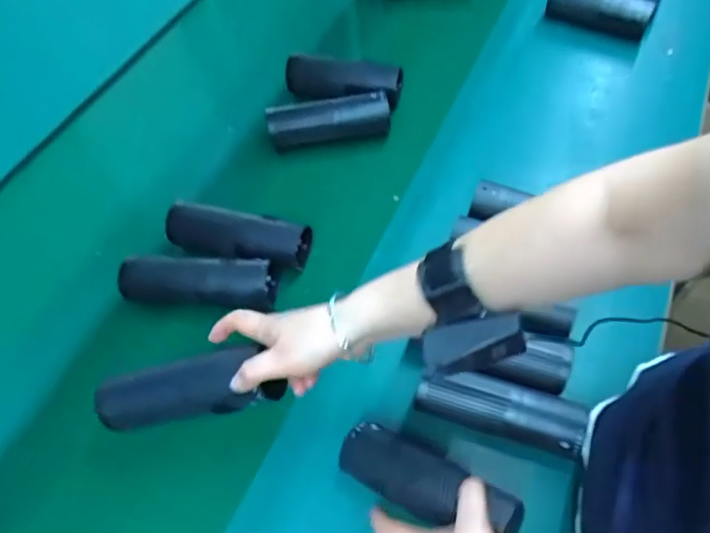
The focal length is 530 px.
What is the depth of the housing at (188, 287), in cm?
59.7
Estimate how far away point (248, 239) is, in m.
0.605
